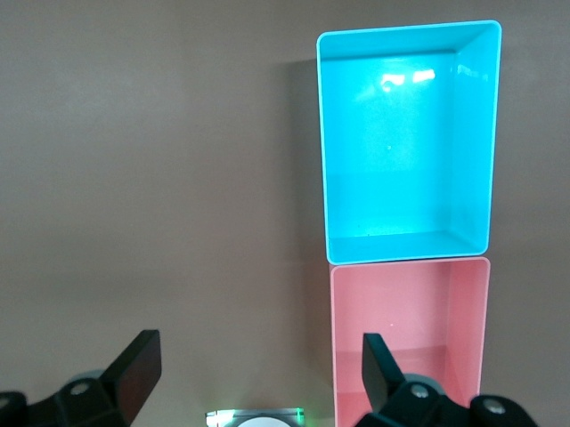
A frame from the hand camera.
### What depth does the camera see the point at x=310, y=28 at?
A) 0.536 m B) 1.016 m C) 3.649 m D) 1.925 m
A) 0.536 m

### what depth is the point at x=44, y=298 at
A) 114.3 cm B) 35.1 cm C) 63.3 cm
C) 63.3 cm

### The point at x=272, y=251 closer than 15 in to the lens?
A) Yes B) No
B) No

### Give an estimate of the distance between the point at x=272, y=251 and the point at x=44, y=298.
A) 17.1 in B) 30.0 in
A) 17.1 in

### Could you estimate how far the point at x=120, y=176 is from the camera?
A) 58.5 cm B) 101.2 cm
A) 58.5 cm

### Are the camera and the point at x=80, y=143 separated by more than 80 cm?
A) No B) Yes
A) No

